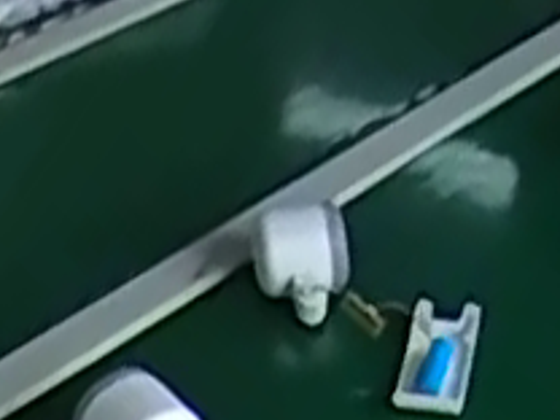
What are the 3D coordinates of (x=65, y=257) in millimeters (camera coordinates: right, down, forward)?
(-161, 35, 1224)

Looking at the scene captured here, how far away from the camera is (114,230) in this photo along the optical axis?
1.227 meters

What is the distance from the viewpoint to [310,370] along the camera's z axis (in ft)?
3.286

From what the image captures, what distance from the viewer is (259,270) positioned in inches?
40.95

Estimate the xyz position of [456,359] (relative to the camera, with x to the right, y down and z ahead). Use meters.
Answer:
(0.104, 0.089, 0.972)

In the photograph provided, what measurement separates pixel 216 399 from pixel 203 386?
0.012 metres

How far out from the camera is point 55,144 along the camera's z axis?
1.251 metres

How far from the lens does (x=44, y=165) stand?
1.244 metres

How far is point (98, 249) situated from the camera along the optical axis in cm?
122.3

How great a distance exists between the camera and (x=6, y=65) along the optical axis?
4.581 ft

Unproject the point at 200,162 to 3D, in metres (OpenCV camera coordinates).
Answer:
(-0.064, -0.038, 1.321)

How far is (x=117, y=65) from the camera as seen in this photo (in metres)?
1.313

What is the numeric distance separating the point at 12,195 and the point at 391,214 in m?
0.680

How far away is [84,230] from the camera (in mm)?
1228

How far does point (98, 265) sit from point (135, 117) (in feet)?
0.458
